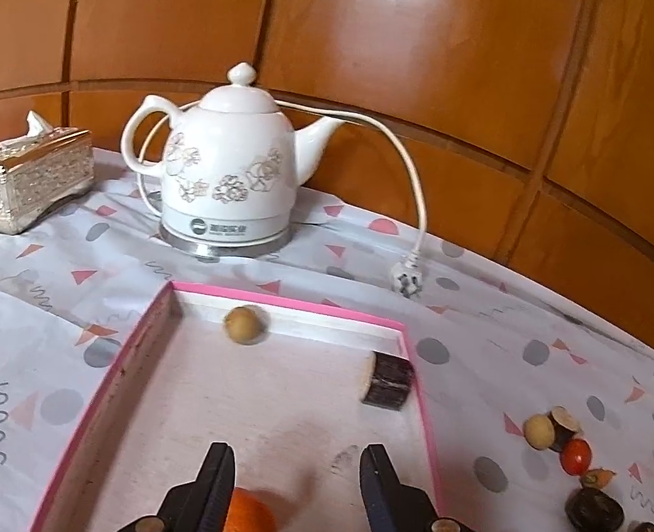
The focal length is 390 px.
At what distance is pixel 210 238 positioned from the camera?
37.6 cm

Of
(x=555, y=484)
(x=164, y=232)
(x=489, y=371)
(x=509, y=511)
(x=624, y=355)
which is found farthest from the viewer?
(x=624, y=355)

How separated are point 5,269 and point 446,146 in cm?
52.0

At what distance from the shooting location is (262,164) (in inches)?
13.96

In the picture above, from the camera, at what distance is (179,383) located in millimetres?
224

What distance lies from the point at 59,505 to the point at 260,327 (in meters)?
0.187

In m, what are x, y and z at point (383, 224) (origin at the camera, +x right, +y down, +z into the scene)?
(0.069, -0.053, 0.471)

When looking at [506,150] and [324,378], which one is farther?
[506,150]

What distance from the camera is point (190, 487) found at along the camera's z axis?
0.081 meters

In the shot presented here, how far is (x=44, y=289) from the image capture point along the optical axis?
28.0 cm

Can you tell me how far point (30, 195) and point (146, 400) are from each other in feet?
1.133

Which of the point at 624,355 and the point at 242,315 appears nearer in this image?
the point at 242,315

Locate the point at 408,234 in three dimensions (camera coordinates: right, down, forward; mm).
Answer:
(99, -41, 468)

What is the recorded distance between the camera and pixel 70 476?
0.132 meters

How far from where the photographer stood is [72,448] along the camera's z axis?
0.453ft

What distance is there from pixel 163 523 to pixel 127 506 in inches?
4.63

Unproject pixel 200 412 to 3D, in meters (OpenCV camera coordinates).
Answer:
(-0.075, 0.085, 0.208)

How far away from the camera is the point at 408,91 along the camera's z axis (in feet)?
1.443

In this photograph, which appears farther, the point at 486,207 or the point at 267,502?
the point at 486,207

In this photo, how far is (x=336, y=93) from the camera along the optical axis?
0.462 m

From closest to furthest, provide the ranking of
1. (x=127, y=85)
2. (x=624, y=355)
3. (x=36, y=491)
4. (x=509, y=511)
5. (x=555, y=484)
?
(x=36, y=491)
(x=509, y=511)
(x=555, y=484)
(x=624, y=355)
(x=127, y=85)

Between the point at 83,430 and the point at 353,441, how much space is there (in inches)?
6.13

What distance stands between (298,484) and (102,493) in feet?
0.346
